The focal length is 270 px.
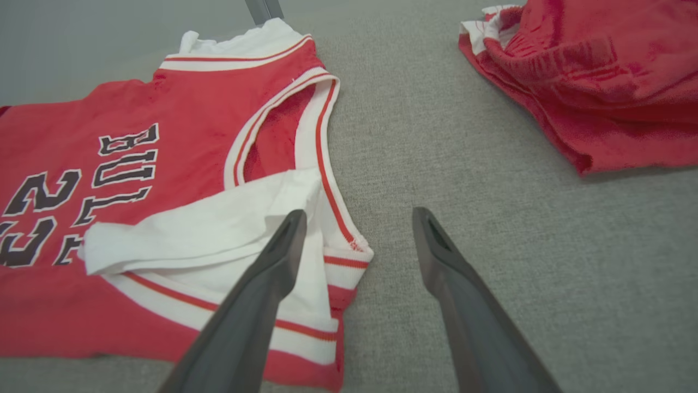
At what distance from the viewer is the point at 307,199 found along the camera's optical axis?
0.429 ft

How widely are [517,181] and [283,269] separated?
13.2cm

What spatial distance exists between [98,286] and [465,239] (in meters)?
0.20

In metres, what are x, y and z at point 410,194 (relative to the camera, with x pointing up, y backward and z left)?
(0.001, -0.153, -0.036)

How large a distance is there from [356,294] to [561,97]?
144 millimetres

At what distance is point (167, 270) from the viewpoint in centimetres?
14.2

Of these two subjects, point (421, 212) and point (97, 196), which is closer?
point (421, 212)

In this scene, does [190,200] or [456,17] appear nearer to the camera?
[190,200]

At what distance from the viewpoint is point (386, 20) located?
27.7 centimetres

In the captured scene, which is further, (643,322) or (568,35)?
(568,35)

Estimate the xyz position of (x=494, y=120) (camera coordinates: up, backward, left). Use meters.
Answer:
(0.048, -0.170, -0.094)

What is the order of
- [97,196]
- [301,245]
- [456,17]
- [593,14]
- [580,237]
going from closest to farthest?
[301,245] < [580,237] < [593,14] < [97,196] < [456,17]

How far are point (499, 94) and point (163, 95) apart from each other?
281 mm

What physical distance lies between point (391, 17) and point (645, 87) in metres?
0.24

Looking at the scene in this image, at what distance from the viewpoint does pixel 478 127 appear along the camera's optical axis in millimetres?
169

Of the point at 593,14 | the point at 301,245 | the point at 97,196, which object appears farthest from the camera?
the point at 97,196

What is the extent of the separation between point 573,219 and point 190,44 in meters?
0.36

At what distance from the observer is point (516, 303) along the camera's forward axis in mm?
117

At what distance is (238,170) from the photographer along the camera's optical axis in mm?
175

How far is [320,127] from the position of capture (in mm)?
189

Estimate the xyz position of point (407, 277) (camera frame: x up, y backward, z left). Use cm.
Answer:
(-4.0, -13.2, -3.0)

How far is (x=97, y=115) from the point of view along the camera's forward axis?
0.850 feet

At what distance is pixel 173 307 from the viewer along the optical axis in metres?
0.13
